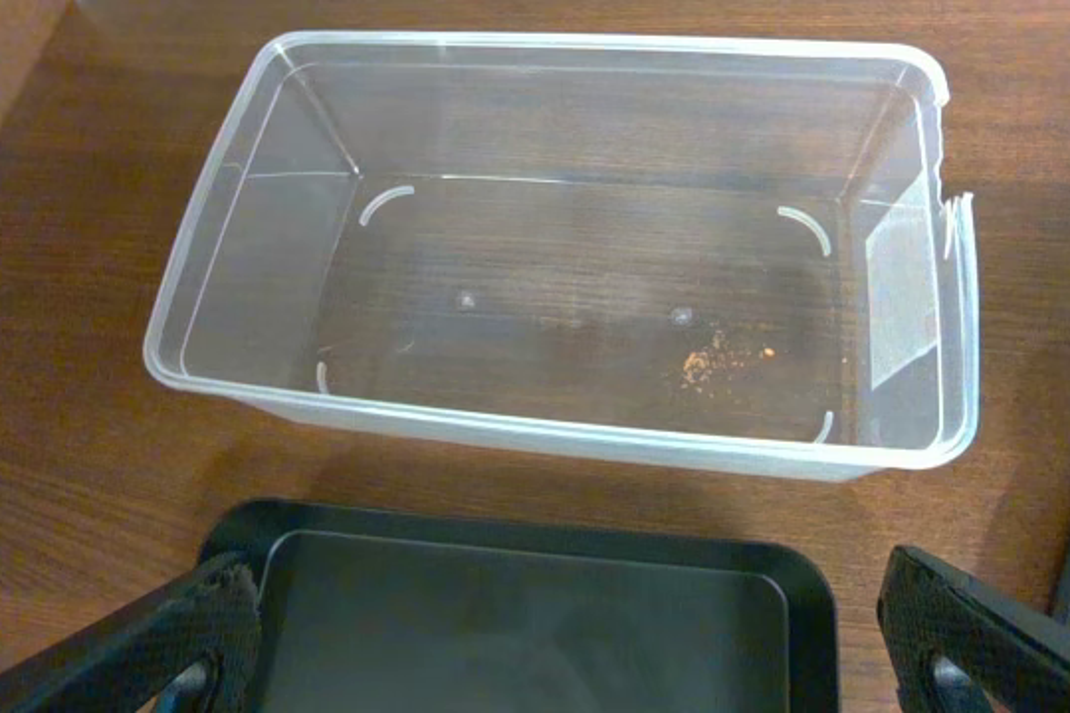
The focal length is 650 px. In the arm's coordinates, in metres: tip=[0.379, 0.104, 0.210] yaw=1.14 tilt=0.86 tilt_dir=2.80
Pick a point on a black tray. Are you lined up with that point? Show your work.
Black tray: pixel (434, 612)
Where the gripper would land if lowered straight down: (624, 616)
Gap right in the image ≈ -0.087 m
Gap up in the image ≈ 0.001 m
Image right, in the arm's axes = (cos(yaw), sin(yaw)) = (cos(1.14), sin(1.14)) = (0.418, 0.909)
Image up, in the arm's axes = (-sin(yaw), cos(yaw)) = (-0.909, 0.418)
Move = gap right × image right + gap up × image up = -0.087 × (0.418, 0.909) + 0.001 × (-0.909, 0.418) = (-0.037, -0.079) m
New position = tip + move = (0.379, 0.104) + (-0.037, -0.079) = (0.342, 0.025) m
Length of the move = √((-0.037)² + (-0.079)²) = 0.087 m
Lined up (within 0.02 m)? 0.087 ≥ 0.02, so no
